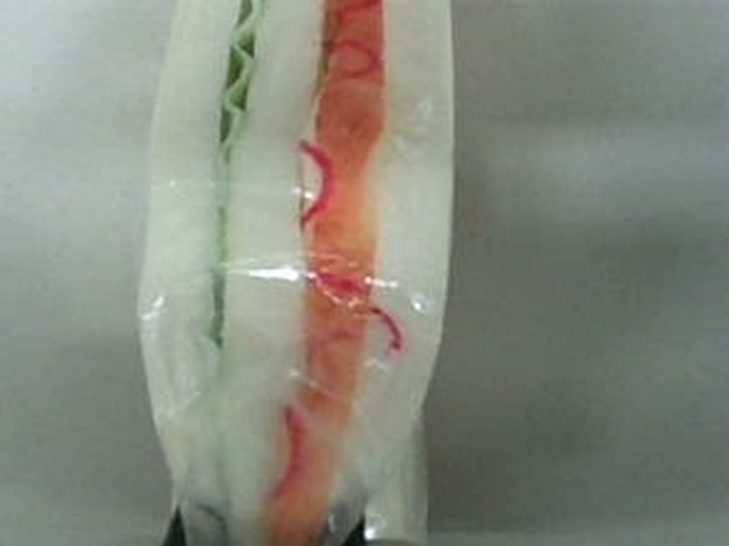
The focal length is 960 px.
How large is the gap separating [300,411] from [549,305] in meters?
0.107

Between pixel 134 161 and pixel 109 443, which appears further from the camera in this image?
pixel 109 443

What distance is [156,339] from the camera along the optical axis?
0.137m

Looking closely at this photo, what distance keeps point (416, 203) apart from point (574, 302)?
94 mm

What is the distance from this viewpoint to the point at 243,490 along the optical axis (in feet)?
0.422

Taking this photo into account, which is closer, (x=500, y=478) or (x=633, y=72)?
(x=633, y=72)

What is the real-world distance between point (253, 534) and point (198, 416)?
0.017m

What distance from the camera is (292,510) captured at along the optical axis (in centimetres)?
12.8

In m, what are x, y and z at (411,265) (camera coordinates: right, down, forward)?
(0.007, -0.001, 0.139)

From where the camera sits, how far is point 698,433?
239 mm

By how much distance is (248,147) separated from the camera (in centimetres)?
14.7

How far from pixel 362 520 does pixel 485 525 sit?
4.90 inches

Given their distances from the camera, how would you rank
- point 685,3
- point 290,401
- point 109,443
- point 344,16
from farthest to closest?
point 109,443
point 685,3
point 344,16
point 290,401

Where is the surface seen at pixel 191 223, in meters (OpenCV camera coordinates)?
(-0.026, -0.007, 0.141)

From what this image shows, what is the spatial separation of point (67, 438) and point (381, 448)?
0.451 ft

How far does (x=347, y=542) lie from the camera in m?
0.131

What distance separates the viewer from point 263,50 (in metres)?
0.157

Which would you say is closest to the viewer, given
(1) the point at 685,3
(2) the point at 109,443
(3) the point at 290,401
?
(3) the point at 290,401

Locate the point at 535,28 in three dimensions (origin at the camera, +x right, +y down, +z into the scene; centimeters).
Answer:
(3.6, -5.1, 19.8)

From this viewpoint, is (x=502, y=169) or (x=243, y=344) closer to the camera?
(x=243, y=344)

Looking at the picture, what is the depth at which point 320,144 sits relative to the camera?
0.481 ft

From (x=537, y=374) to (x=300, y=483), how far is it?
0.379 feet

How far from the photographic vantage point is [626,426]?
23.9cm
